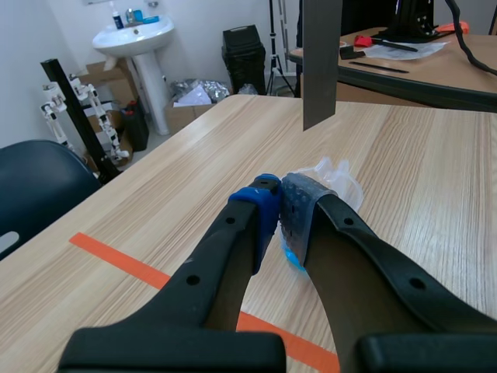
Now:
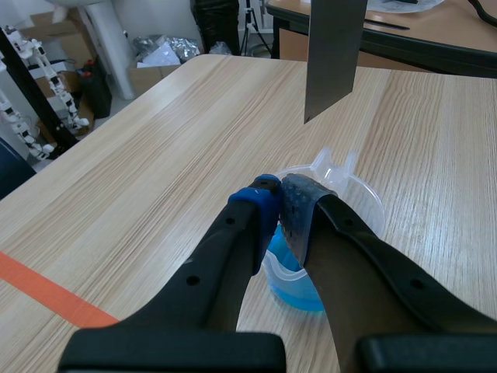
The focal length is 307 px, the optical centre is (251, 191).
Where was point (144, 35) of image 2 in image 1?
[180, 79]
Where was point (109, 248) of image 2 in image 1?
[166, 233]
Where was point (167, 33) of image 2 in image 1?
[200, 77]
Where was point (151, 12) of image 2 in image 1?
[188, 60]
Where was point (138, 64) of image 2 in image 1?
[174, 104]
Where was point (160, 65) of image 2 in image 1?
[193, 105]
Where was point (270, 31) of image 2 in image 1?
[293, 74]
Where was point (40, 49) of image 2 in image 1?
[94, 92]
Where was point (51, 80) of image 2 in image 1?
[100, 118]
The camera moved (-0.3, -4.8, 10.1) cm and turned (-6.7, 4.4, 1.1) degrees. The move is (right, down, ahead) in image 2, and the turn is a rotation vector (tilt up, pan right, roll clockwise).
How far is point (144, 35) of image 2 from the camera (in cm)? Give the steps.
In image 1: (180, 79)
Lens distortion: small
With the camera's turn undone = (180, 79) rotated by (6.7, -4.4, -1.1) degrees = (147, 35)
Disparity in x = 147 − 144 = 3 px, too small to triangulate
Depth by eye ≈ 219.2 cm
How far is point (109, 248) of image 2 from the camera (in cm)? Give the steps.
In image 1: (166, 233)
Lens distortion: small
With the camera's turn undone = (166, 233) rotated by (6.7, -4.4, -1.1) degrees = (141, 199)
Disparity in y = 199 − 248 = -49 px
Pixels from centre = 199 − 191 = 8 px
Depth = (focal length × move down − pixels from centre × move ahead) / disparity = (307 × (-4.8) − 8 × 10.1) / (-49) = (-1473.6 − 80.8) / (-49) = -1554.4 / (-49) = 31.7 cm
